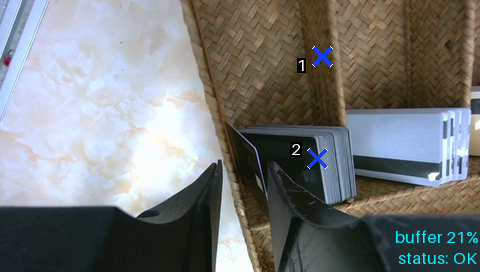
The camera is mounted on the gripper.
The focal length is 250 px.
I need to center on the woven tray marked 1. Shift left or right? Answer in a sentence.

To line up with the woven tray marked 1, the gripper must shift right.

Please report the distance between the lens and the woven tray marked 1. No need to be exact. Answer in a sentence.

Along the camera's viewing axis, the woven tray marked 1 is 171 mm out.

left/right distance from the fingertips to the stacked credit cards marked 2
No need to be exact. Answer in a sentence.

The left-right offset of the stacked credit cards marked 2 with respect to the end effector is 49 mm to the right.

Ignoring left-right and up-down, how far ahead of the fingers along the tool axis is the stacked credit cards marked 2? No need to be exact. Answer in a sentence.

Measured along the approach axis, the fingertips are short of the stacked credit cards marked 2 by 12 mm.

